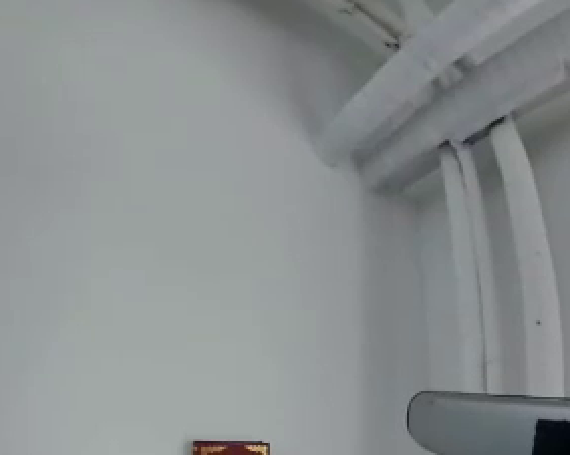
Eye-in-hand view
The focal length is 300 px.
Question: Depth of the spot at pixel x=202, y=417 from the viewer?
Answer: Maybe 0.575 m.

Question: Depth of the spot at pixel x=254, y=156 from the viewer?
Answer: Maybe 0.999 m.

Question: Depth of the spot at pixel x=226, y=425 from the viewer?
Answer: Maybe 0.587 m.

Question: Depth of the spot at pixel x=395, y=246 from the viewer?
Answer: Maybe 1.128 m.

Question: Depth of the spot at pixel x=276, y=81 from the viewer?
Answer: Maybe 1.230 m.

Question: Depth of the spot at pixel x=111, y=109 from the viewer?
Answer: Maybe 0.846 m.

